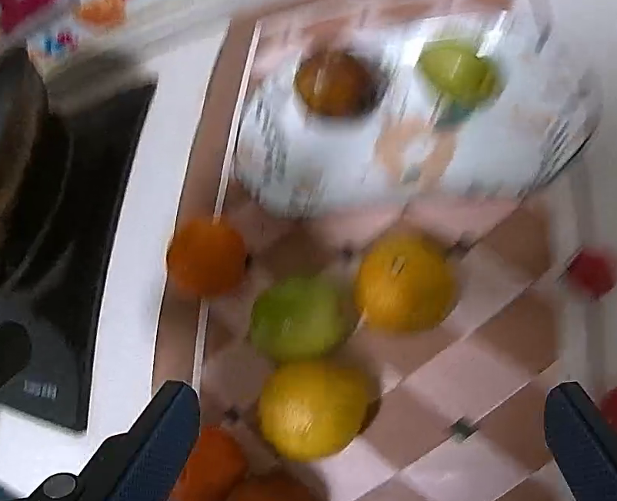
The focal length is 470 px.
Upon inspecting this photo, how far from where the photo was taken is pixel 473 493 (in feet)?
0.827

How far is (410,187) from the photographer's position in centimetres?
32.8

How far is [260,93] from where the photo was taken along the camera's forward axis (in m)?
0.403

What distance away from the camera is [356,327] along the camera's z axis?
1.058 ft

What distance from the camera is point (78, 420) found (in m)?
0.404

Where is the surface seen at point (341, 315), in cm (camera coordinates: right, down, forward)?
(2.1, 4.1, 30.1)

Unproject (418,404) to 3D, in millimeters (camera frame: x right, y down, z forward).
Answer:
(69, 99, 286)

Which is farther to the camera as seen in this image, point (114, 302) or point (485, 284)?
point (114, 302)

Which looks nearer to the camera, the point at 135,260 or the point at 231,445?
the point at 231,445

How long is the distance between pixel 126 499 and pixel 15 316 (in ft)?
1.768

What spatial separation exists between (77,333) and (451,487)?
374 mm

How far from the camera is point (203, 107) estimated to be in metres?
0.468

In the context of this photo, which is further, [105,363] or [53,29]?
[53,29]

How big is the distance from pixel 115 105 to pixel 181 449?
546 mm

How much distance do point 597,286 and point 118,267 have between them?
41.6cm

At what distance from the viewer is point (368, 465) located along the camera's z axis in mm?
287

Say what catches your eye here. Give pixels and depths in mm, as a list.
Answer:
- oval plate (558, 134): 290 mm

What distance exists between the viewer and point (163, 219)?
440mm
